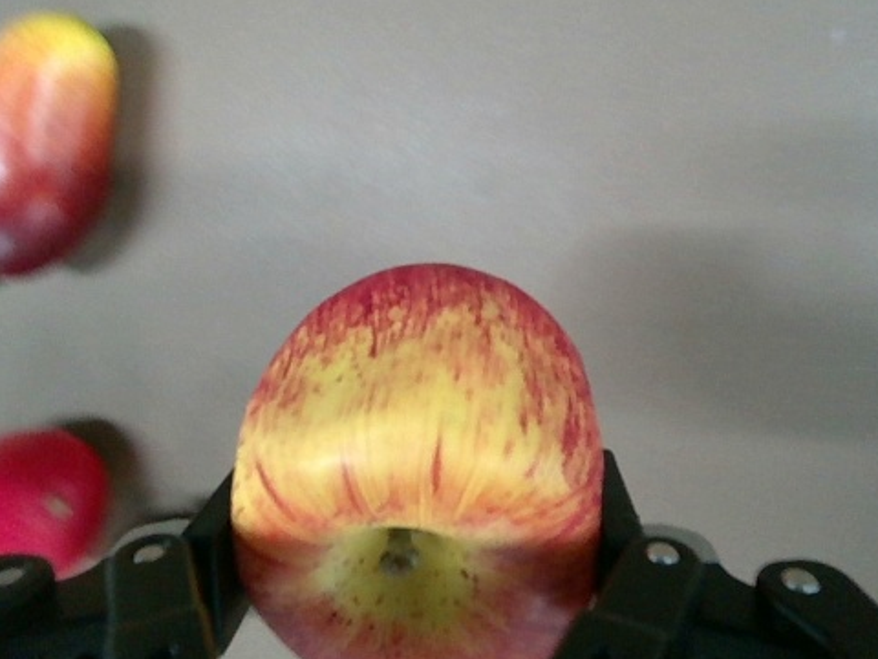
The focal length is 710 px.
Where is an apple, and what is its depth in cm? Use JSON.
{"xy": [419, 460], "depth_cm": 10.4}
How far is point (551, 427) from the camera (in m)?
0.111
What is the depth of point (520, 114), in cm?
28.6
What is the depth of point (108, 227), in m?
0.340
